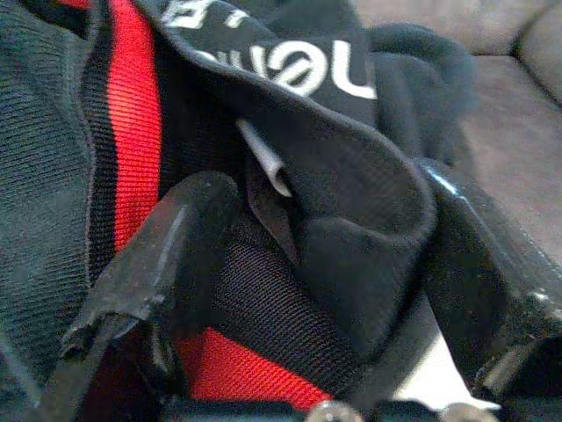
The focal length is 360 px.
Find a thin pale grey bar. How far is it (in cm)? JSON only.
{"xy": [264, 158], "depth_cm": 10.3}
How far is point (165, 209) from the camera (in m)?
0.073
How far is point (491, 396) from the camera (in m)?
0.064
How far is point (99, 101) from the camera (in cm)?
8.7
